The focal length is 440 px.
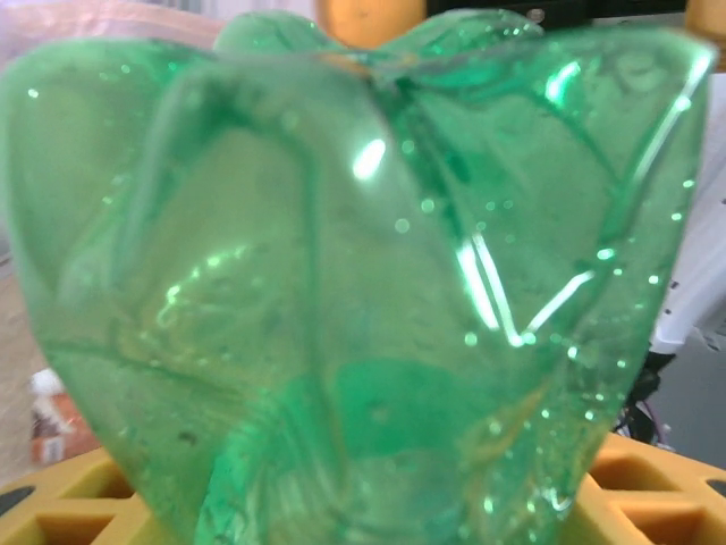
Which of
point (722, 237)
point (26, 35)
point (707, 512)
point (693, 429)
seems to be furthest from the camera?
point (693, 429)

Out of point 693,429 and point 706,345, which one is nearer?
point 693,429

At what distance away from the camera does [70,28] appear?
49.8 cm

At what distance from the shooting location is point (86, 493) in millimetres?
63

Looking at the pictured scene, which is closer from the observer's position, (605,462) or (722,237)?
(605,462)

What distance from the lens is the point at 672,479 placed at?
0.204ft

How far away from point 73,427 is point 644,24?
1.508 ft

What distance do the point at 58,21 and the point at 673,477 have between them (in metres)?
0.641

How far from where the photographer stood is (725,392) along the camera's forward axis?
622 millimetres

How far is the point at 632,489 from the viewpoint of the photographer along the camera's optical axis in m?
0.064

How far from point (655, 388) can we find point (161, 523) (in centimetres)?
56.5

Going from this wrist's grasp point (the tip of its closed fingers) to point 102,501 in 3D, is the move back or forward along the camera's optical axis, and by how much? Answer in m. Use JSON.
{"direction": "back", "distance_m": 0.034}

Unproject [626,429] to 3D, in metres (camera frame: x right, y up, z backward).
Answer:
(0.352, -0.210, -0.573)

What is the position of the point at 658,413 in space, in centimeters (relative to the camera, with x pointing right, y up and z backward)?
(41.9, -20.1, -61.1)

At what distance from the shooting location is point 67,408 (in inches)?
14.76

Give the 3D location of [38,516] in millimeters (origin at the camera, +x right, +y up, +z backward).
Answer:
(-42, -32, -57)

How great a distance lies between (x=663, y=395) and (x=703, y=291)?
298 millimetres

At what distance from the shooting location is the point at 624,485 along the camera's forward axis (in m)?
0.066

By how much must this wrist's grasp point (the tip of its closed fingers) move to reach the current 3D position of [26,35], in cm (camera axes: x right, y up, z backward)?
(-33.3, 26.8, -34.6)

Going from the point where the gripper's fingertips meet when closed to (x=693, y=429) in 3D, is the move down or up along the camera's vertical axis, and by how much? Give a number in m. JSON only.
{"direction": "down", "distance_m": 0.186}

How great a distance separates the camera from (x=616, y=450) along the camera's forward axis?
0.070 metres

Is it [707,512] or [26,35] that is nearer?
[707,512]

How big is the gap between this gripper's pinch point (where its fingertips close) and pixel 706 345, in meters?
0.810

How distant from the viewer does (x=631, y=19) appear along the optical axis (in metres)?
0.155

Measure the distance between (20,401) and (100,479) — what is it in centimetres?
48.2

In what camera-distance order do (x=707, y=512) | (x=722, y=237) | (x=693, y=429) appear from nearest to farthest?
(x=707, y=512) → (x=722, y=237) → (x=693, y=429)

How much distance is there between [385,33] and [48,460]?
1.392 feet
